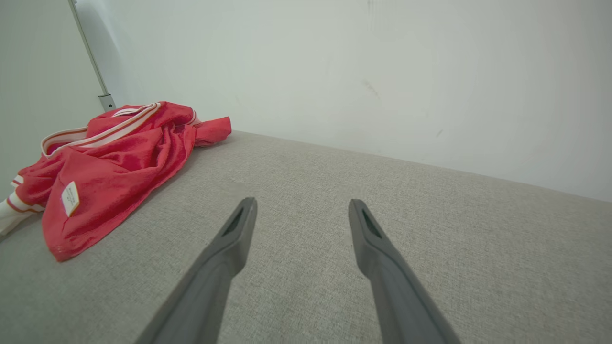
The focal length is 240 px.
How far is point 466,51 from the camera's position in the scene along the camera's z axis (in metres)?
0.406

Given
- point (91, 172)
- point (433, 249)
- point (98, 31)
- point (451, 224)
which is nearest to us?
point (433, 249)

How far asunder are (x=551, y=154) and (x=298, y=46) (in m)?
0.550

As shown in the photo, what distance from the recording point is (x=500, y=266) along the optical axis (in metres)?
0.179

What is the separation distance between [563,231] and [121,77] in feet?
4.557

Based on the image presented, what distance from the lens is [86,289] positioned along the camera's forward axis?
0.186 meters

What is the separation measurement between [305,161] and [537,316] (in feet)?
0.906

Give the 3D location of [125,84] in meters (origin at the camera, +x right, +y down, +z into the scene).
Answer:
(-0.781, -0.385, 1.017)

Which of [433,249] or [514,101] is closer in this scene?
[433,249]

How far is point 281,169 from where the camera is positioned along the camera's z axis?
12.78 inches

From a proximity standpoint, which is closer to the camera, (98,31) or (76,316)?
(76,316)

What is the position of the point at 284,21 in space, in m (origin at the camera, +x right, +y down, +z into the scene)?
(-0.044, -0.351, 0.546)

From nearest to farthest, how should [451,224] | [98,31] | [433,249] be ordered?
[433,249] < [451,224] < [98,31]

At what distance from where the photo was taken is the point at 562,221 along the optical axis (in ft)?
0.734

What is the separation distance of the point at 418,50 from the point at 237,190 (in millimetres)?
420

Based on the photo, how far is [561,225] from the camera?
219 mm

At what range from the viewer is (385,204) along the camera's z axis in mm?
249

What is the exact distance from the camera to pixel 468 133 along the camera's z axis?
460 mm

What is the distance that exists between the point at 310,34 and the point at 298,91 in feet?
0.437

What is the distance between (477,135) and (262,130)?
0.542m

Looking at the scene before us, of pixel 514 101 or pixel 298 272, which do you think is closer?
pixel 298 272

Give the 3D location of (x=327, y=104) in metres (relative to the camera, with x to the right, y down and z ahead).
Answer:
(0.059, -0.165, 0.582)

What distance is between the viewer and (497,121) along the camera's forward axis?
16.84 inches
